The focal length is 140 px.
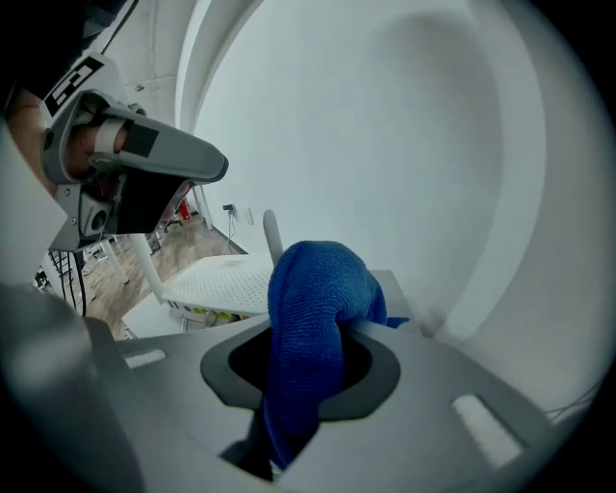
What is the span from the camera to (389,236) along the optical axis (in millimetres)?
279

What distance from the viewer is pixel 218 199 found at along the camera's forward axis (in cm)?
111.3

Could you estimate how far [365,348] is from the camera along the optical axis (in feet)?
0.201

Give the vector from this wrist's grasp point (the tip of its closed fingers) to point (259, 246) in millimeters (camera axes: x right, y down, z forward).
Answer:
(-254, -41, 656)

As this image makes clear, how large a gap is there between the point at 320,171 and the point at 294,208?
0.520 ft

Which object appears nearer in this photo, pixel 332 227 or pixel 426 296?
pixel 426 296

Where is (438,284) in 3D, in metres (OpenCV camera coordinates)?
(0.263, 0.080, 0.230)

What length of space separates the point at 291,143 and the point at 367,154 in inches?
9.29

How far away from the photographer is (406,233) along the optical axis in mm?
251

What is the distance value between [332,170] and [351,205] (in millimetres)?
94

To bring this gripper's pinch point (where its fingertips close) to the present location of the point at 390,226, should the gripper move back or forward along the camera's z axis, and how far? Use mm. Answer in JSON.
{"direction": "forward", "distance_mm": 165}

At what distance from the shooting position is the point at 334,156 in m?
0.300

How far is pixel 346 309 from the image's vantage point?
78 millimetres

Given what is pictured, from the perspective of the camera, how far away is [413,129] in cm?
17.2

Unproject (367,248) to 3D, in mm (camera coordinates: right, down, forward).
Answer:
(140, 10, 329)

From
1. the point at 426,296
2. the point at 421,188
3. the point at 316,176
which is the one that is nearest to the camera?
the point at 421,188

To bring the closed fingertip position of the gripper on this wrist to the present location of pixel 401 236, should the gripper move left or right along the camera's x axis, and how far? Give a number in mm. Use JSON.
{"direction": "right", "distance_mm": 194}

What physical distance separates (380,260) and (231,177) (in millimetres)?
872

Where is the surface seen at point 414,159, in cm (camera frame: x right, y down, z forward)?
(18.0, -14.4, 19.3)

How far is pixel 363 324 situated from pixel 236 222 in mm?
1008

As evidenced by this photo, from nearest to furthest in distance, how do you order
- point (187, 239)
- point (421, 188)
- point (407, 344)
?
point (407, 344) → point (421, 188) → point (187, 239)

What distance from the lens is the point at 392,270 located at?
0.974ft

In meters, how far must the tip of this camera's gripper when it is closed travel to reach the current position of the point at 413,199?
0.263

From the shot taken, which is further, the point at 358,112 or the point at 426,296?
the point at 426,296

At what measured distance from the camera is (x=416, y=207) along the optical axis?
0.729 ft

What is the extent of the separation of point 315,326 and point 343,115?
366mm

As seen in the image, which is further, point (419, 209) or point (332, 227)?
point (332, 227)
